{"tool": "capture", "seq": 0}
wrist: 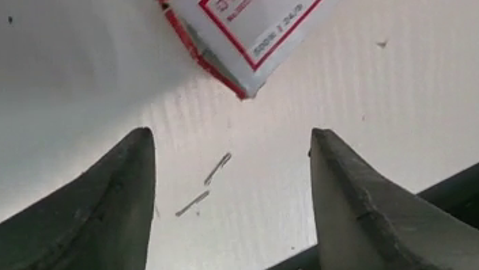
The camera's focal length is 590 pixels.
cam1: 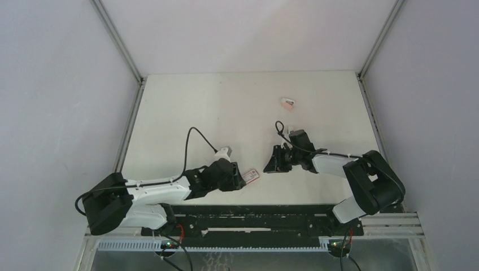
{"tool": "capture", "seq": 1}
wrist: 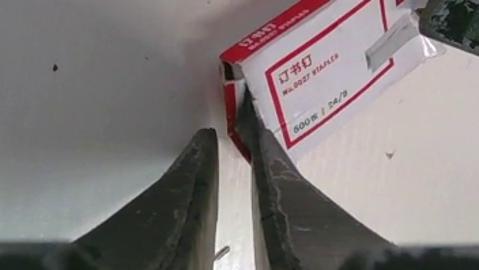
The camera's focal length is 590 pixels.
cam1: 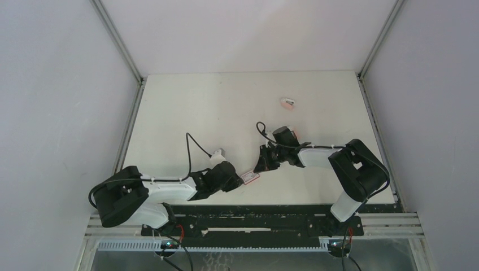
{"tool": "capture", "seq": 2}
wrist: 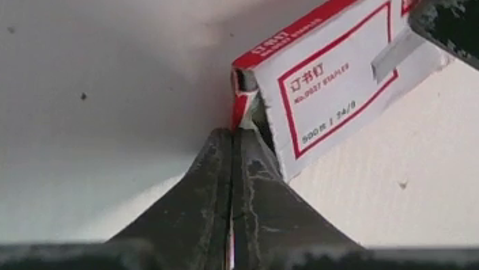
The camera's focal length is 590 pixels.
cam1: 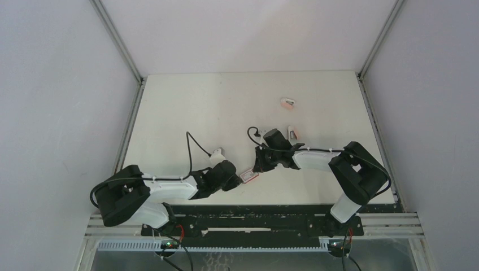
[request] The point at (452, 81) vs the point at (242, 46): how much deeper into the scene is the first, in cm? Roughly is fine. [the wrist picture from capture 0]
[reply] 7 cm
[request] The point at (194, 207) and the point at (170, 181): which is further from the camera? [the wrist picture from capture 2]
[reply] The point at (170, 181)
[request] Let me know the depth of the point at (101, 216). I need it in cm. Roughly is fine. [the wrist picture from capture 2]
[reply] 14 cm
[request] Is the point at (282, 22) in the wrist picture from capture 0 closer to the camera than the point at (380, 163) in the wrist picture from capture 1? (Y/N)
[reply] Y
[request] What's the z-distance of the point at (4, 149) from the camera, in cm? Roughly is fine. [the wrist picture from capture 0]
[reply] 15 cm
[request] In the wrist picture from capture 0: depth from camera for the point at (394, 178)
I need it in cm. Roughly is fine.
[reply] 23 cm
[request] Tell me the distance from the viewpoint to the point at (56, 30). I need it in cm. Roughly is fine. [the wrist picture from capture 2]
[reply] 12 cm
